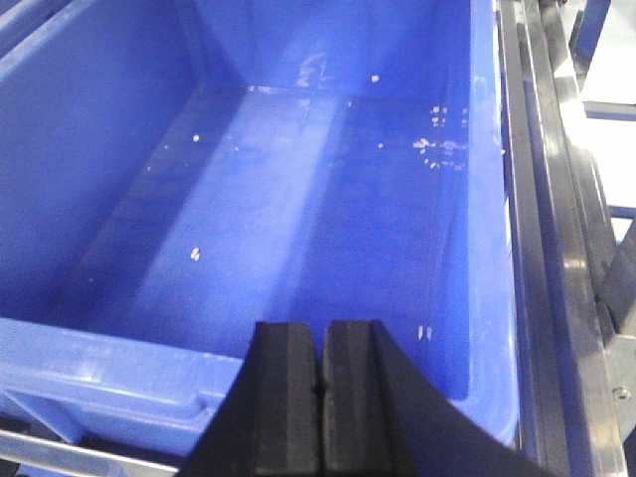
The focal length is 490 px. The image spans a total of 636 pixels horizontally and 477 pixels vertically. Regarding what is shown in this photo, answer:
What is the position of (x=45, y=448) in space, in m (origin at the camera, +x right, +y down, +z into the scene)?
(-0.176, 0.147, 0.320)

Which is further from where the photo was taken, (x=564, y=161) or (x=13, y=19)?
(x=564, y=161)

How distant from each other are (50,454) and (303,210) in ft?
0.925

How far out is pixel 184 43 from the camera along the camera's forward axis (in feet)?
1.946

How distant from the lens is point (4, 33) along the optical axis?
40.2cm

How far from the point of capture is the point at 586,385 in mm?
329

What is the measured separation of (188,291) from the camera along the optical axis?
1.398ft

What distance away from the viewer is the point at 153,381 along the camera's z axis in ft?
0.628

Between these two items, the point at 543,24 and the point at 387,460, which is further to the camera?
the point at 543,24

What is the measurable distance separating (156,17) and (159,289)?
298 millimetres

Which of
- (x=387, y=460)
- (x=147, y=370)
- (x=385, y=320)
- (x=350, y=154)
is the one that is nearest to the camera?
(x=387, y=460)

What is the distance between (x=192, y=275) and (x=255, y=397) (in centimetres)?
36.6

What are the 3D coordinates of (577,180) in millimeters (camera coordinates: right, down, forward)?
(250, -41, 475)

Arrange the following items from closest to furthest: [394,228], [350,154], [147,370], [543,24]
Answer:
[147,370], [394,228], [350,154], [543,24]

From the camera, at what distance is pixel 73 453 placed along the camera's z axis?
1.043ft

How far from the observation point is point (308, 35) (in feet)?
1.896

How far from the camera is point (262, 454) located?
0.073 m

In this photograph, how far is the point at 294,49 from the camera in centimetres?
59.3

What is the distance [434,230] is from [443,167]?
91 mm

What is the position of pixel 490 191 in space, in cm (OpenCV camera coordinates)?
(8.8, -1.6, 25.1)

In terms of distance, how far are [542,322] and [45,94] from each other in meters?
0.442

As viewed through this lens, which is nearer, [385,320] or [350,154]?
[385,320]

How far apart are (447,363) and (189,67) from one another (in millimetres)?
500
